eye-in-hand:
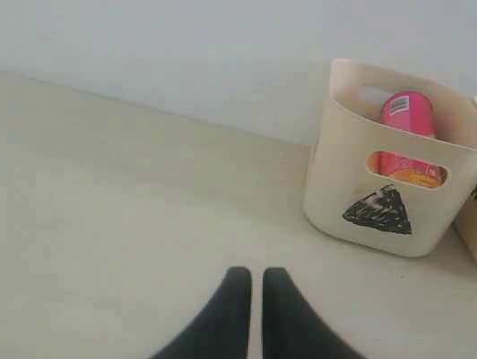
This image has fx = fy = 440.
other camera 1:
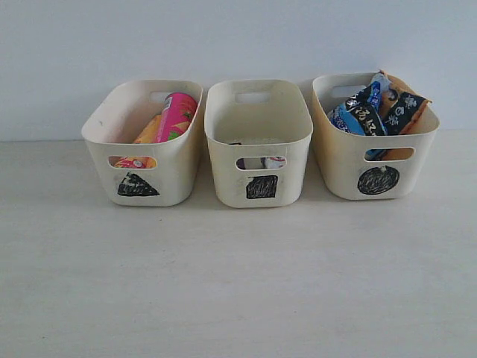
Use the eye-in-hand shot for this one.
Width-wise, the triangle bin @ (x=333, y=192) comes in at 16cm.
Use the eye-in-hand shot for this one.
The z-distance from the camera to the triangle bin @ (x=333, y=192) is 46cm.
